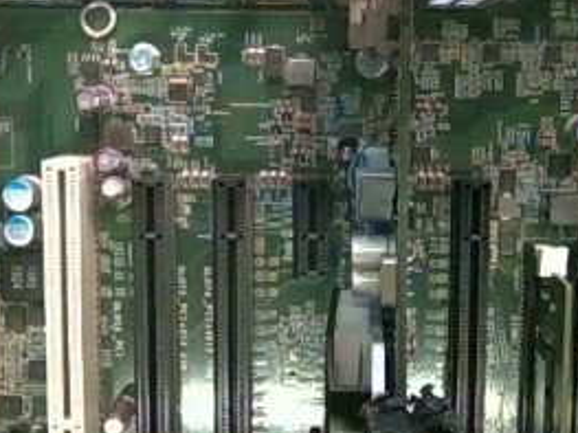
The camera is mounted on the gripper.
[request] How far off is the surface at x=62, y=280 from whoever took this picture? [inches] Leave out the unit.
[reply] 8.8
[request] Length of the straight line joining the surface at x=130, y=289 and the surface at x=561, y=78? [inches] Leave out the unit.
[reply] 4.9
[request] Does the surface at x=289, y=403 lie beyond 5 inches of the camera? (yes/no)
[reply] yes
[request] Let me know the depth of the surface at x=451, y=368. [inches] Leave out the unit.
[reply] 9.0
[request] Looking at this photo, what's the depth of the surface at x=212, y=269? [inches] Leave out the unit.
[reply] 9.1
